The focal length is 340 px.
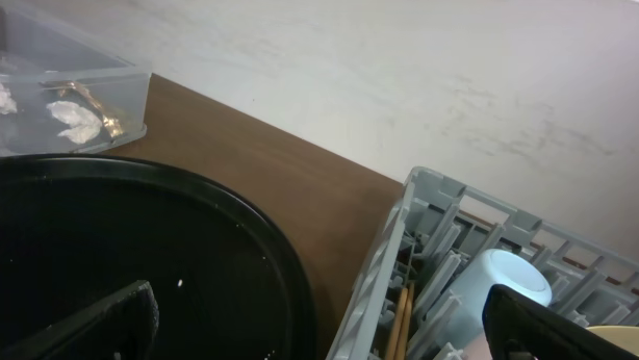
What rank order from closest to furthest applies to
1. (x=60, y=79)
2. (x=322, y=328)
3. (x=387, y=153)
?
(x=322, y=328)
(x=60, y=79)
(x=387, y=153)

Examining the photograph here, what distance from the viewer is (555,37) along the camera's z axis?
0.481 metres

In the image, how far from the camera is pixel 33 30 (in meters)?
0.496

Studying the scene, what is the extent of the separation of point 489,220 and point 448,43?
0.312 metres

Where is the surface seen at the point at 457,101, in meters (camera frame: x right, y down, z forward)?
(0.225, -0.128, 0.551)

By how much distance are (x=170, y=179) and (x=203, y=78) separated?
0.358m

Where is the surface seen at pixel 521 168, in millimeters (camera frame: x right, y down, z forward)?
(333, -20, 556)

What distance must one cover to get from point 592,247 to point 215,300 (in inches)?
16.58

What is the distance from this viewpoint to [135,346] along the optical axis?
0.279ft

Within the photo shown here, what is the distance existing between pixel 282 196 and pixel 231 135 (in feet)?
0.582

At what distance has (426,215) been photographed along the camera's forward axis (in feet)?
1.484

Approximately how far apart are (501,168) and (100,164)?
583mm

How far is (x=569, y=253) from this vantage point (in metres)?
0.401

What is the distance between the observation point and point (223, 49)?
645 mm

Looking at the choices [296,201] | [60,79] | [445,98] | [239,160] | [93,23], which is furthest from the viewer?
[93,23]

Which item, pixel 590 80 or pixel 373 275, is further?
pixel 590 80

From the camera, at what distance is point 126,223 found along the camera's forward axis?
1.083 ft

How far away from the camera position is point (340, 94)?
1.989ft

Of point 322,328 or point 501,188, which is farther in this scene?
point 501,188

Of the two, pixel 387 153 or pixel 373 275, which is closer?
pixel 373 275

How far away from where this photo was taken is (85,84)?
356mm

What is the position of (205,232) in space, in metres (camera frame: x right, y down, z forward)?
(-0.119, 0.055, 0.352)

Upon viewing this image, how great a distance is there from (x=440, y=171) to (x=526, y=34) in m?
0.242
